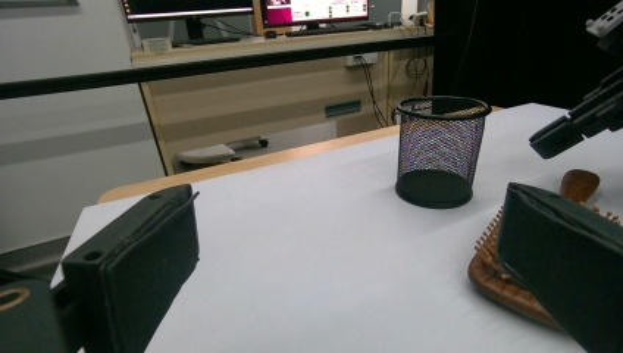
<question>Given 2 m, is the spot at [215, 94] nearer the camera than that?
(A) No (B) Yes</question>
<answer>(B) Yes</answer>
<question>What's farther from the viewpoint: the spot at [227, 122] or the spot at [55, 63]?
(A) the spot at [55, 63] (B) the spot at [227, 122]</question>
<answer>(B) the spot at [227, 122]</answer>
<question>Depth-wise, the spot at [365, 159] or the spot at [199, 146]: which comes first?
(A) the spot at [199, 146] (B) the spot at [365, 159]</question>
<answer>(B) the spot at [365, 159]</answer>
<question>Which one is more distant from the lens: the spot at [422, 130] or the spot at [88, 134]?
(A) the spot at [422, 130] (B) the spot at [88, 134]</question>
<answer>(B) the spot at [88, 134]</answer>
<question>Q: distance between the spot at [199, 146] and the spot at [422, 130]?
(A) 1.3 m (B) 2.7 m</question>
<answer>(A) 1.3 m</answer>
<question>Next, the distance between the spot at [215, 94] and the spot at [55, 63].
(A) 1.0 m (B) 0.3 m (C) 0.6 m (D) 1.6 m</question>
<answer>(C) 0.6 m</answer>
